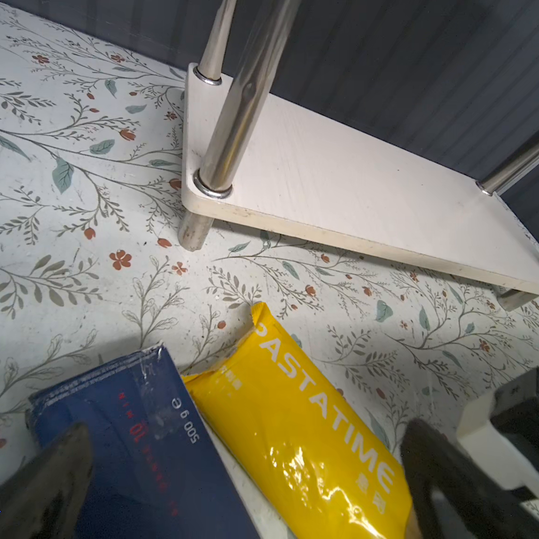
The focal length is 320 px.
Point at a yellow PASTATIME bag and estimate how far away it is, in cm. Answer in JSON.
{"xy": [323, 469], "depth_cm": 18.6}
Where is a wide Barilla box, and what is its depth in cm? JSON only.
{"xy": [163, 490], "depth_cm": 14.2}
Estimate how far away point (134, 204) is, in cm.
28.0
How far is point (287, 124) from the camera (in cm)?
34.5
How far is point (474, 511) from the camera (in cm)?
6.6
